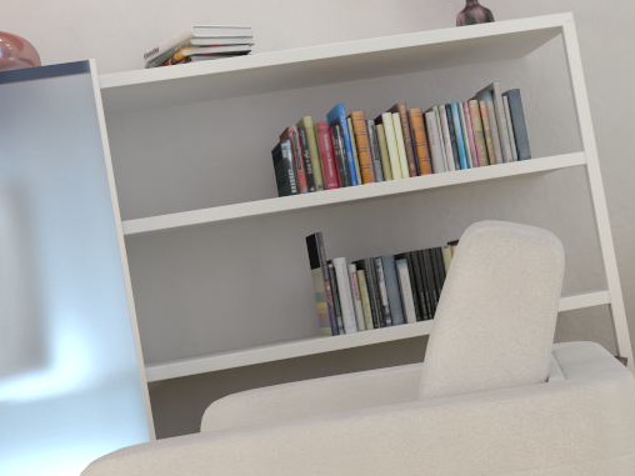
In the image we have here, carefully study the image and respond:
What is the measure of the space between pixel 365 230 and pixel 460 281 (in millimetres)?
2202

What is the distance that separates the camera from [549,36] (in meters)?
3.88

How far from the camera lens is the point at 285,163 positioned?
141 inches

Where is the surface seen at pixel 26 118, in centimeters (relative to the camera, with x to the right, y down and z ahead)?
(-84, -35, 318)

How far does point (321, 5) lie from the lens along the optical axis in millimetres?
4069

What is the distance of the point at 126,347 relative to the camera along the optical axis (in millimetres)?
3179

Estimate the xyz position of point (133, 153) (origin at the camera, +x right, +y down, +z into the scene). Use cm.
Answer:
(-65, -30, 390)

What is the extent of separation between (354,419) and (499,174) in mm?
2067

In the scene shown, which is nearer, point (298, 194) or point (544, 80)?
point (298, 194)

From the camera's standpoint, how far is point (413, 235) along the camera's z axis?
4.06 m

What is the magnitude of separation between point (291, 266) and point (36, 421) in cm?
119

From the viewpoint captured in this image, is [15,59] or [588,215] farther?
[588,215]

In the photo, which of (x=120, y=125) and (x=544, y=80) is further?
(x=544, y=80)

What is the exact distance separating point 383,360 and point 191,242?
81 cm

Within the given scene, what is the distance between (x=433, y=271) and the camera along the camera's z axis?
3661mm

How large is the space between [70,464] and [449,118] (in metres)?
1.65

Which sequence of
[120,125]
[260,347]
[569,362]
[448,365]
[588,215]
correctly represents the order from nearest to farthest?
[448,365]
[569,362]
[260,347]
[120,125]
[588,215]

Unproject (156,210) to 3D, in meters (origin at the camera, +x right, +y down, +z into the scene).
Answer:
(-0.57, -0.10, 3.90)

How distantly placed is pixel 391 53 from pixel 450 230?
746 mm

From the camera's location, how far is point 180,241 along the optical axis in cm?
391

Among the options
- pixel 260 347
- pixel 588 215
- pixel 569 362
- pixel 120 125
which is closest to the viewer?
pixel 569 362

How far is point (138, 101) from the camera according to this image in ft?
12.3

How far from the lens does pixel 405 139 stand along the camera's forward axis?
3697 mm
